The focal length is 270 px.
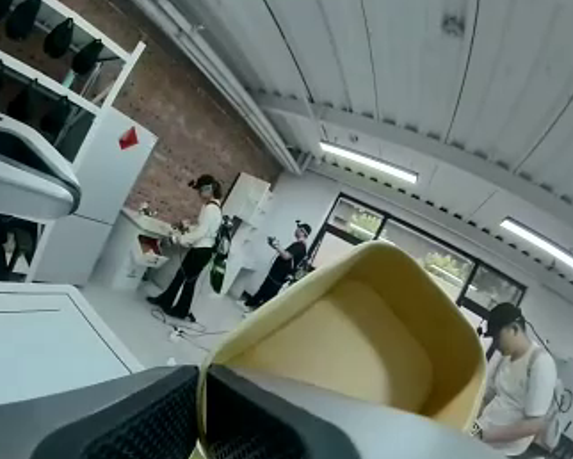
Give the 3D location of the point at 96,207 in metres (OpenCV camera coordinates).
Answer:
(-1.490, -0.195, 1.791)

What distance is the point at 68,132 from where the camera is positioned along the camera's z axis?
162.5cm

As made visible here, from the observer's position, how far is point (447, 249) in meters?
4.394

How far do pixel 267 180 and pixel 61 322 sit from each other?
185.91 inches

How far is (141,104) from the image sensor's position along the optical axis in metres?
2.341

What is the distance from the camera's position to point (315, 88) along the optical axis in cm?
290.6

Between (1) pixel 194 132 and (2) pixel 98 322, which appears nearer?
(2) pixel 98 322

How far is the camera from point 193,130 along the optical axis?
10.174 feet

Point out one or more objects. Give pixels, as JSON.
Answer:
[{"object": "container", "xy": [381, 333]}]

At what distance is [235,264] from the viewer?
4.088 metres

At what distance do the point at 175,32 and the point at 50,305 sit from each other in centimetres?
252.0

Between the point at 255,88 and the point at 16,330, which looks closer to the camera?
the point at 16,330

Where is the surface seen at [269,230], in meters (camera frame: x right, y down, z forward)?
(-0.317, 0.016, 5.264)

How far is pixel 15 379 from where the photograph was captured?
0.281 m

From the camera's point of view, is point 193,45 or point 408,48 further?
point 193,45

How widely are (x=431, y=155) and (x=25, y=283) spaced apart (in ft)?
10.545

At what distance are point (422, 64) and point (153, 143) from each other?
2.214 m

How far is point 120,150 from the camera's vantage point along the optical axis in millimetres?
1759
